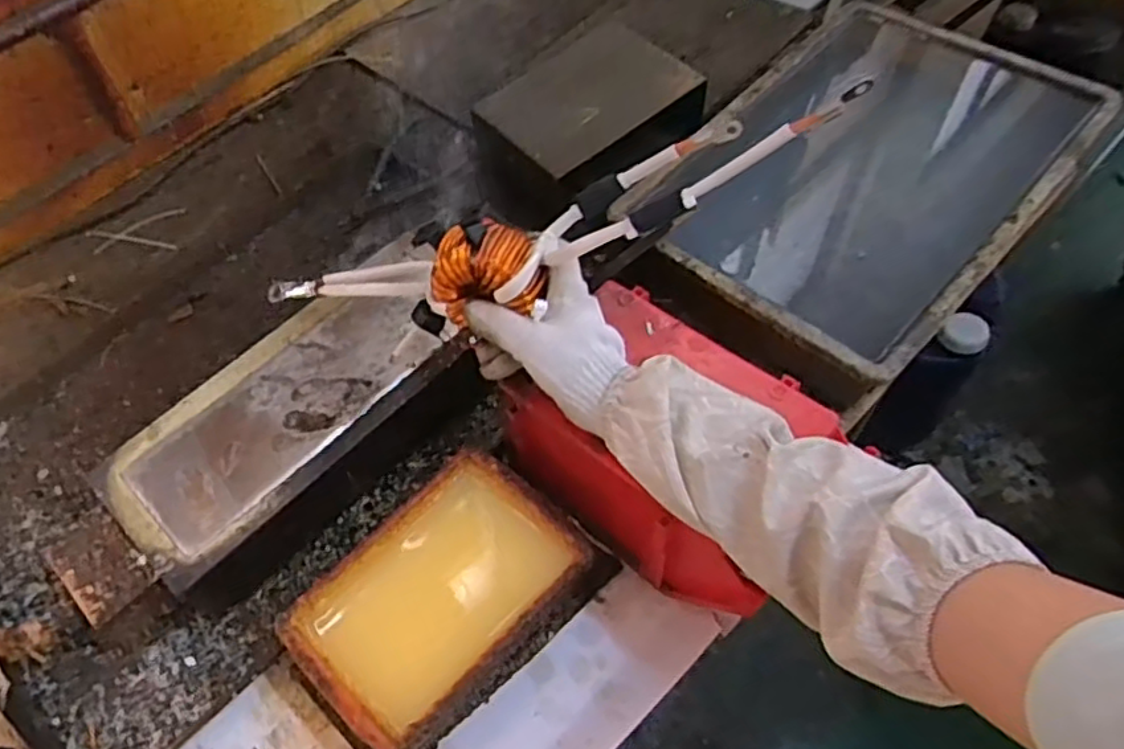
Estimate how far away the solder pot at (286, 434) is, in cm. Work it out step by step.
Edge pixels: (142, 553), (421, 331)
Physical size ≈ 30.2 cm
Size in the image = √((421 − 142)² + (553 − 331)²) = 357 px
Focal length ≈ 770 px
Depth = focal length × physical size / size in the image = 770 × 30.2 / 357 = 65.1 cm
